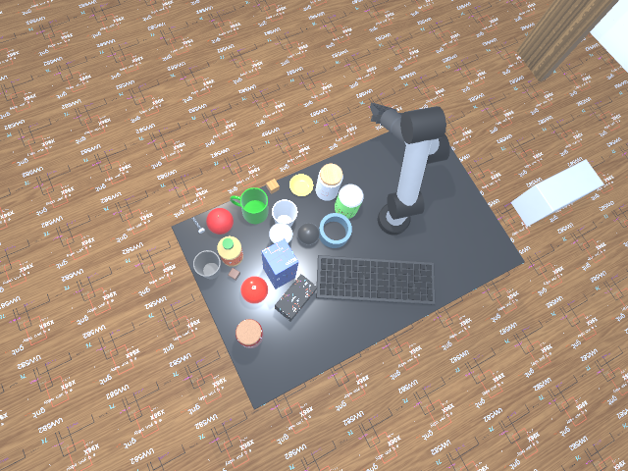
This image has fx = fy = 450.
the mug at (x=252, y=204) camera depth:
4.6 ft
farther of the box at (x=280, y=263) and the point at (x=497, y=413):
the point at (x=497, y=413)
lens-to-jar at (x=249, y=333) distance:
3.9 ft
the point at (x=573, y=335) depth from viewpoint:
7.4 ft
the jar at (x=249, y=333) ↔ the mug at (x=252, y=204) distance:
1.4 ft
